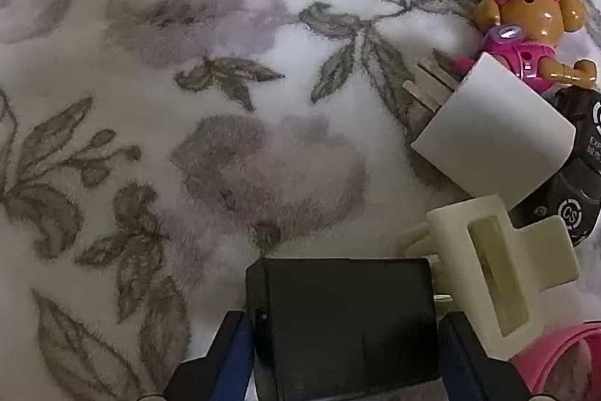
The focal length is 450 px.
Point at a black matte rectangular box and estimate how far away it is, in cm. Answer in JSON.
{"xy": [341, 331], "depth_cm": 11.3}
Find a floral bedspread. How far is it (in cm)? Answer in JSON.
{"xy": [96, 46], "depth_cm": 14.6}
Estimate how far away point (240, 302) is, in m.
0.137
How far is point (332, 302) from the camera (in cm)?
11.5
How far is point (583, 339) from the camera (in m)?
0.161
